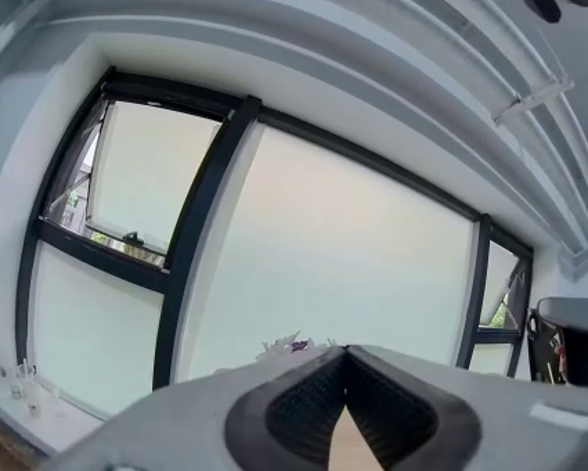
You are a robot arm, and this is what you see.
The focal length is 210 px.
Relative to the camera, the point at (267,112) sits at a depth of 0.977 m.
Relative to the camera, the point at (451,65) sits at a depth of 0.548 m.
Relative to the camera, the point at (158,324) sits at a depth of 0.748 m.
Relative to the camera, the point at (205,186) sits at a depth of 0.845 m.
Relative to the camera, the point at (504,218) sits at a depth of 1.010 m.
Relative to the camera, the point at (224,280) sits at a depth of 0.913 m.
